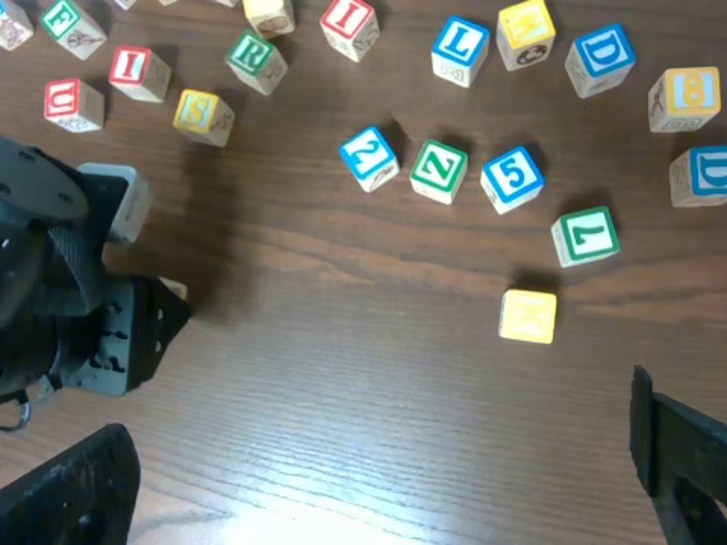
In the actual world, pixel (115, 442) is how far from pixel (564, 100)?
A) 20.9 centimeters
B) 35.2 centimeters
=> B
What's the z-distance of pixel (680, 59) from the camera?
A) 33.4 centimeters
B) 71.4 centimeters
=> A
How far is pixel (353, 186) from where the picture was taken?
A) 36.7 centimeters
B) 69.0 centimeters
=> A
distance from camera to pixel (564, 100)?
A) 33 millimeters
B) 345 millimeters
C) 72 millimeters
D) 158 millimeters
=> B
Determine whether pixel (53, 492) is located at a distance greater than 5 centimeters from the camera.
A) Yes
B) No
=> A
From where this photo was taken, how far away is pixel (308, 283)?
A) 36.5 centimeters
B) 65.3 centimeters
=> A
